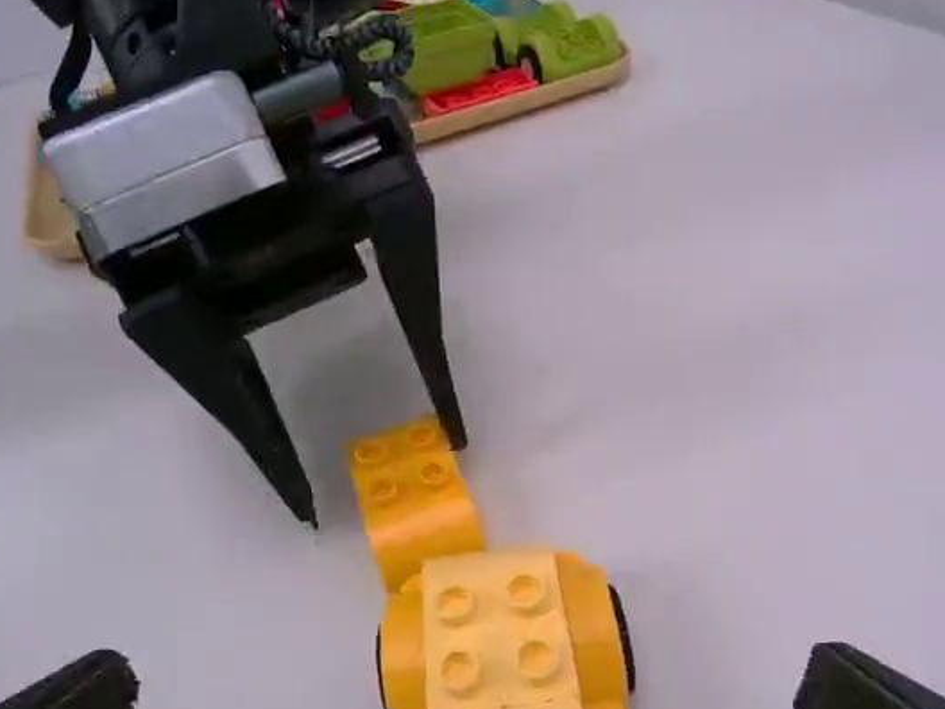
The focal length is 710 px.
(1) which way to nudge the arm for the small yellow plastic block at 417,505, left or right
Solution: Left
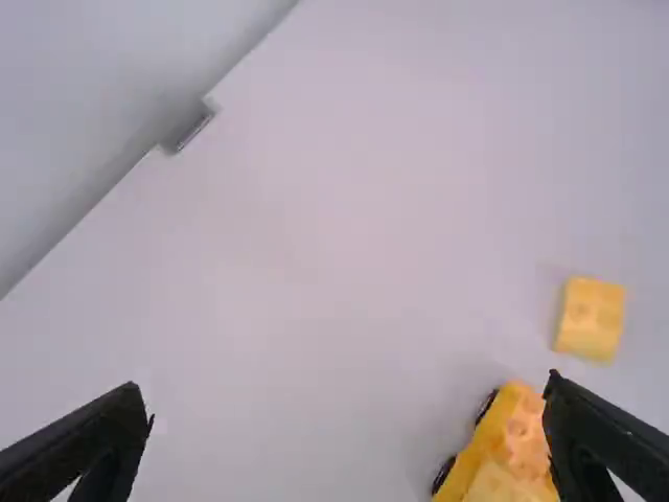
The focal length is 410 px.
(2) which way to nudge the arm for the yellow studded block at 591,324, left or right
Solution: Right
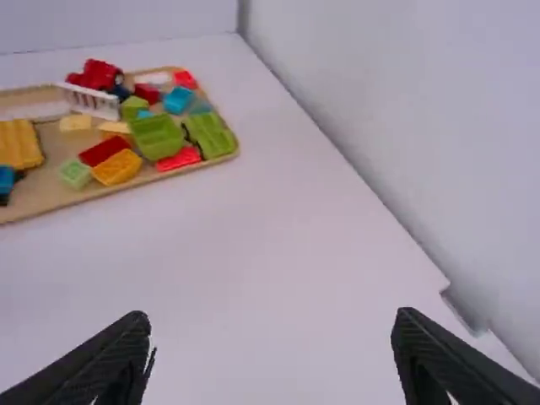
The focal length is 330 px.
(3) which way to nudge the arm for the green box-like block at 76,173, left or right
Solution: Left
